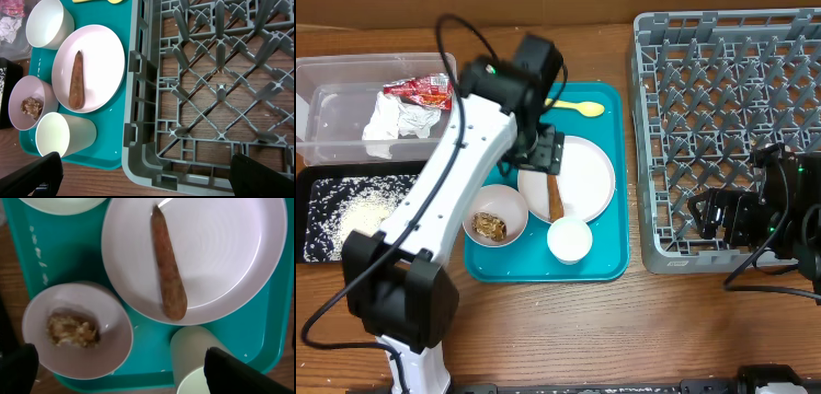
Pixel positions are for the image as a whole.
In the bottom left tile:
the white cup at (x=195, y=356) depth = 20 centimetres
the small white bowl at (x=78, y=329) width across = 12 centimetres
the small white bowl at (x=78, y=329) z-depth = 24 centimetres
